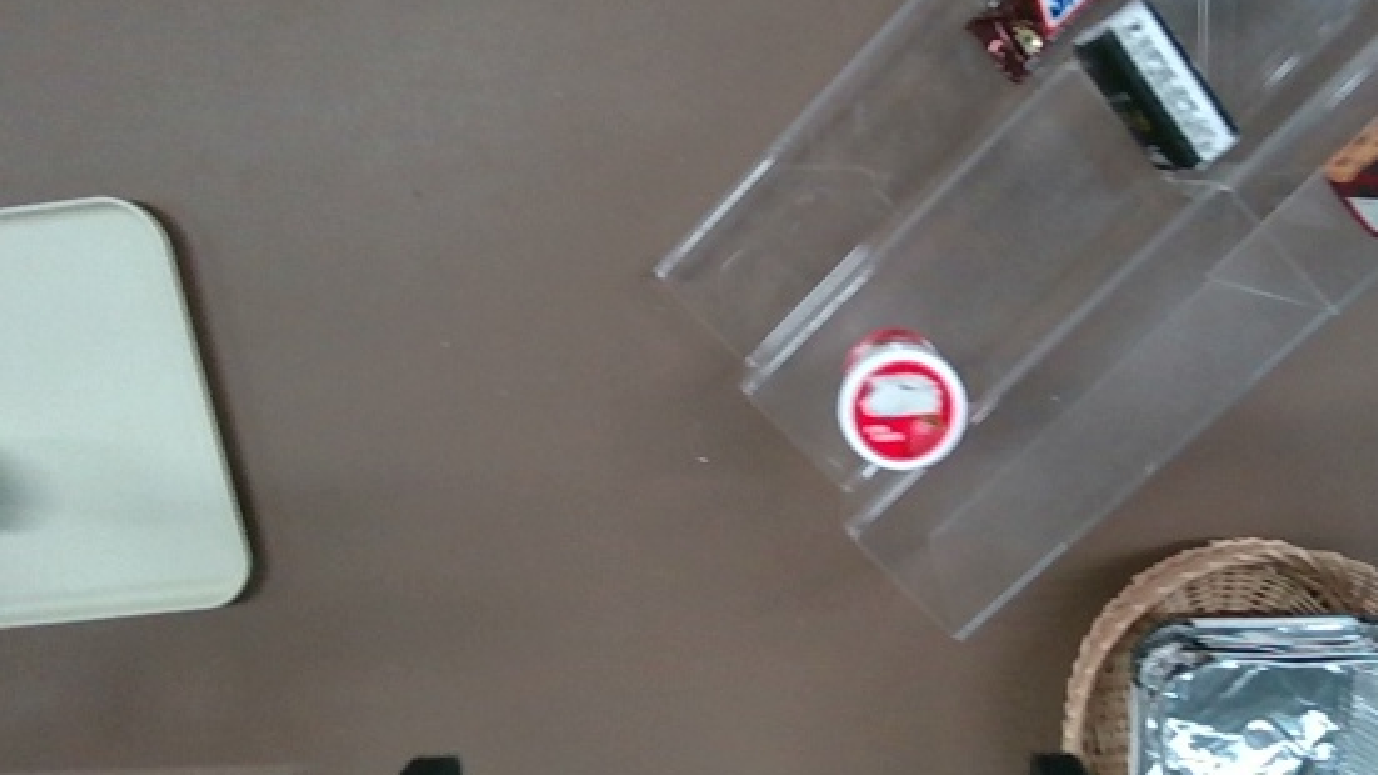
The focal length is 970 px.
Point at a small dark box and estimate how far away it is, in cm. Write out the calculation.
Position in the image: (1154, 83)
Endpoints: (1109, 24), (1207, 165)
Apparent size = √((1207 - 1109)² + (165 - 24)²) = 172 px
Real size ≈ 7.5 cm
Depth = focal length × real size / apparent size = 970 × 7.5 / 172 = 42.3 cm
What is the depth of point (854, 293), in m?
0.494
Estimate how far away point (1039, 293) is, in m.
0.498
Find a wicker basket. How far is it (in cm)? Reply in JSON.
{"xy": [1104, 666], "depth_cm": 58.2}
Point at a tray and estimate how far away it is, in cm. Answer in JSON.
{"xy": [101, 431], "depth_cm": 61.2}
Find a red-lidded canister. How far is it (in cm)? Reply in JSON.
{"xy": [904, 398], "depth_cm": 41.7}
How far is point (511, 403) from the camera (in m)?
0.602
